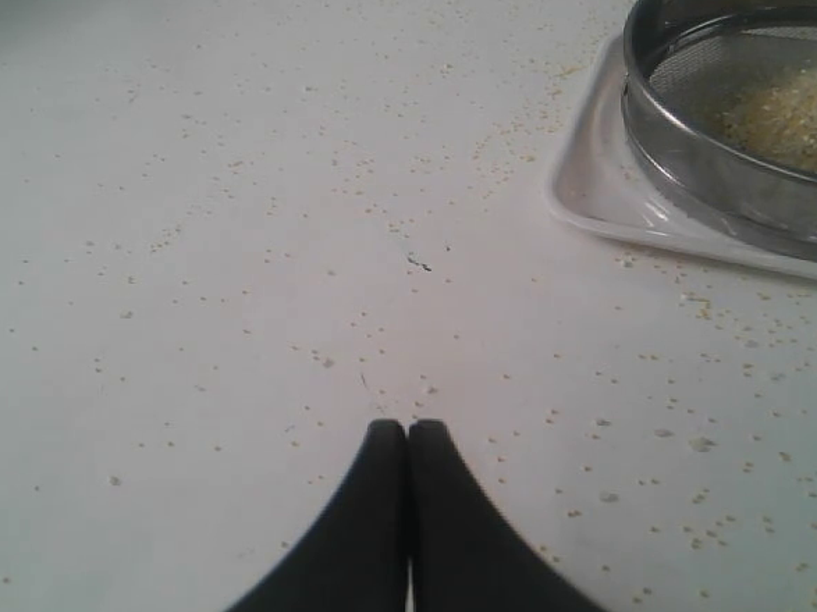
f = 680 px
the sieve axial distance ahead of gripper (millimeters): 324
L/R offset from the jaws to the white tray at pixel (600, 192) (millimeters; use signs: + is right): 101
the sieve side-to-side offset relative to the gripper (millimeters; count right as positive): 175
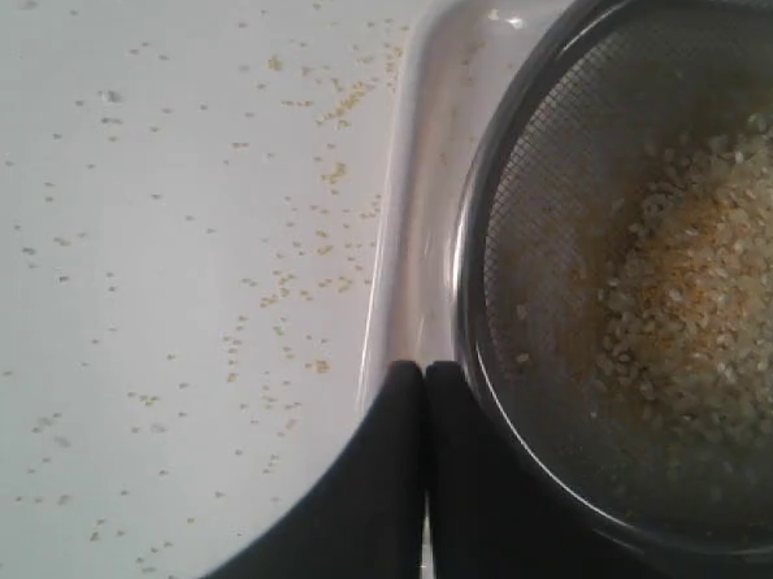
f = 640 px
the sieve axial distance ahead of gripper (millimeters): 114
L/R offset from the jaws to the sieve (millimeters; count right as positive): 83
